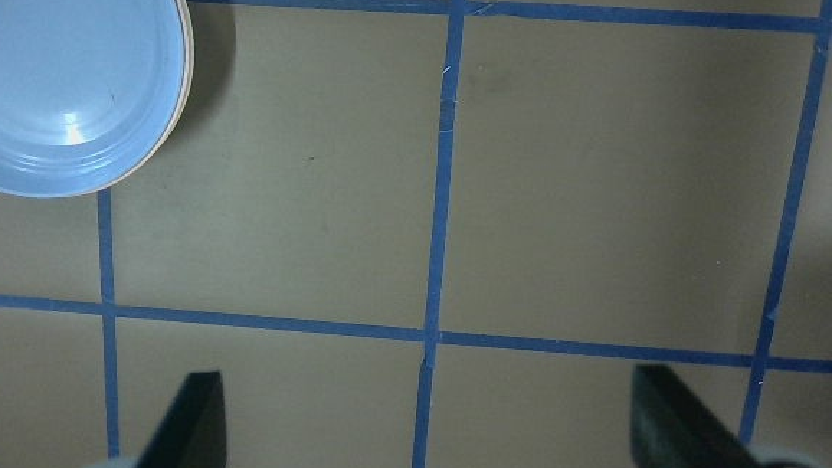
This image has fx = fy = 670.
| three-part TCP move to the blue plate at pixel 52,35 | 237 mm to the left, then 98 mm up, then 318 mm forward. |
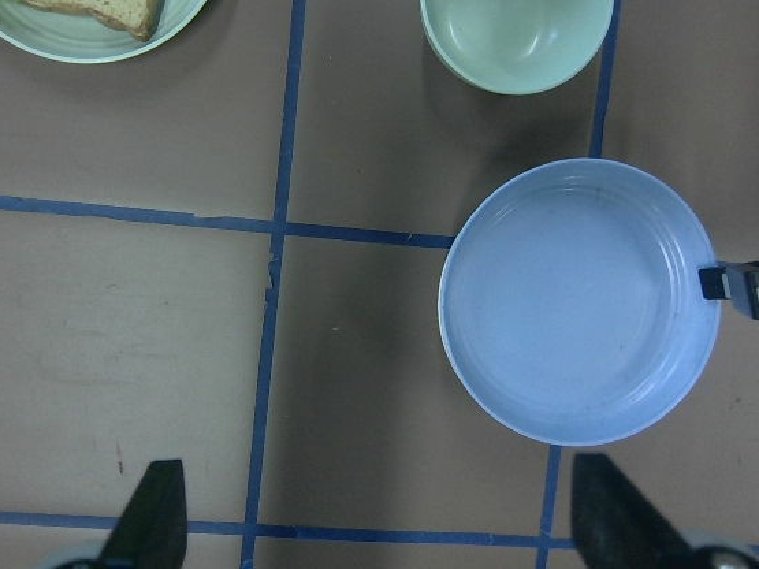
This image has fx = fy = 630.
| three-part TCP move to the cream plate at pixel 70,38 | 197 mm to the left, then 169 mm up, then 314 mm forward. |
